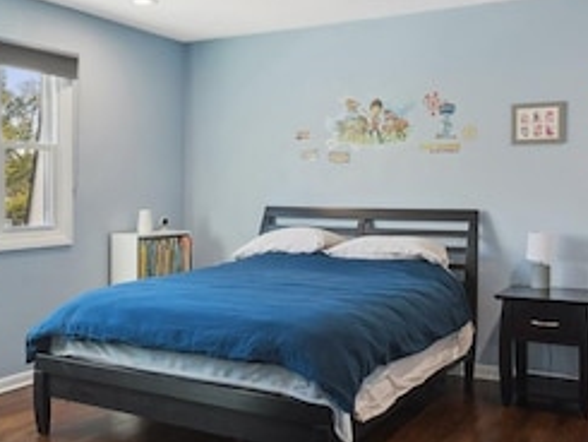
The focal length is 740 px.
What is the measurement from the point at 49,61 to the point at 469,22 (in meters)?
2.81

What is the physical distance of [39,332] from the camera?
3.62 m

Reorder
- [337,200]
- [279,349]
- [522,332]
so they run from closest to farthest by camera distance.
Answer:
[279,349] < [522,332] < [337,200]

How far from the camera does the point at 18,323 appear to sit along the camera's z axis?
4577 mm

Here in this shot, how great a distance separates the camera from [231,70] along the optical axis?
19.4 feet

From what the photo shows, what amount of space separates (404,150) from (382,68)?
1.99 ft

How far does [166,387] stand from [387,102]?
2.86 m

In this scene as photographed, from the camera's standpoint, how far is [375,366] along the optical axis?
126 inches

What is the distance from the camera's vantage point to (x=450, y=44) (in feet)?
16.7

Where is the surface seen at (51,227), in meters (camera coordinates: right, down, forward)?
(-1.67, 0.04, 4.92)

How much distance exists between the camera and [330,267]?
4.63 m

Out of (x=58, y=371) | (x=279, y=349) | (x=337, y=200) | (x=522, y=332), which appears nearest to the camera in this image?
(x=279, y=349)

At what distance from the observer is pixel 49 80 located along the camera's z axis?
16.1 feet

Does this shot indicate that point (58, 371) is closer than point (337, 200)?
Yes

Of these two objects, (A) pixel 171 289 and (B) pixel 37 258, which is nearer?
(A) pixel 171 289

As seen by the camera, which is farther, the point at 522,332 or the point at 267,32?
the point at 267,32

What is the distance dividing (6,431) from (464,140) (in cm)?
339

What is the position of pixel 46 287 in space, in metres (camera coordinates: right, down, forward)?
(-1.66, 0.44, 4.79)

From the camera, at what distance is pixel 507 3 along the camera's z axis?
4.93m

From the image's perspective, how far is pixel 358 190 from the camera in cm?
545

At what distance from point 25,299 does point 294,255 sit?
5.93 ft

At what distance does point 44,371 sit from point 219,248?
253 centimetres

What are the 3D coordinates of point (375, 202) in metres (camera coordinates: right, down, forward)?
(0.57, -0.13, 5.39)
